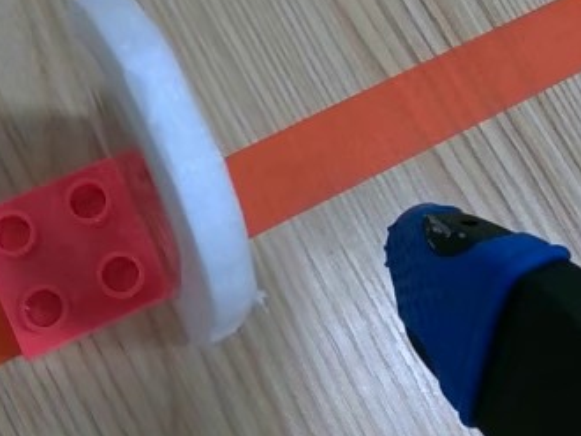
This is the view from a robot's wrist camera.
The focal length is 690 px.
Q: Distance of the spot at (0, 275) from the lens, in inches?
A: 5.3 in
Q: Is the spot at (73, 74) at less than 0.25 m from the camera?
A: Yes
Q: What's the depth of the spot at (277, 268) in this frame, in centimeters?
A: 16.6 cm
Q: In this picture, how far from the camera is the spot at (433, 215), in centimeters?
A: 11.2 cm
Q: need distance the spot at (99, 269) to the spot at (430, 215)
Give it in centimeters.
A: 6.8 cm
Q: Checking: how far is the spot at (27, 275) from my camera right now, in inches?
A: 5.4 in
